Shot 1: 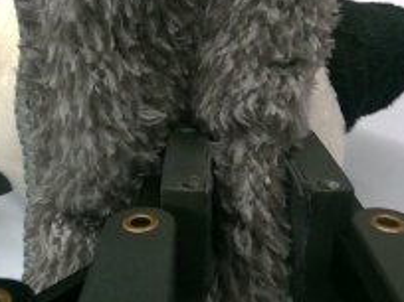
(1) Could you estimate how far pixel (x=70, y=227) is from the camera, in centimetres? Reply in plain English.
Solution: Its depth is about 9.6 cm.
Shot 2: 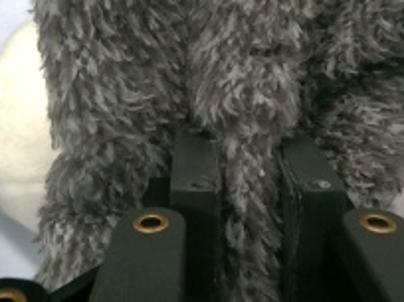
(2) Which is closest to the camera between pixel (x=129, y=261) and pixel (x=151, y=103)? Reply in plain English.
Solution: Pixel (x=129, y=261) is the nearer one.
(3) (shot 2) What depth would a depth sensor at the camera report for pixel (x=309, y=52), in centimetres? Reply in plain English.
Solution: About 9.8 cm.
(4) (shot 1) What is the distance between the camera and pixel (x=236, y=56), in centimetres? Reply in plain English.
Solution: It's 8.8 cm away.
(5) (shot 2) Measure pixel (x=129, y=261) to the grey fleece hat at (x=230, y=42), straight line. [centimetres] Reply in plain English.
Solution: I get 5.0 cm.
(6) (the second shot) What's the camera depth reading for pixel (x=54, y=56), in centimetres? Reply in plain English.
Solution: 9.1 cm or so.
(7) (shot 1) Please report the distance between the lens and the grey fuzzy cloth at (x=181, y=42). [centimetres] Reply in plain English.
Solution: 9.3 cm, roughly.
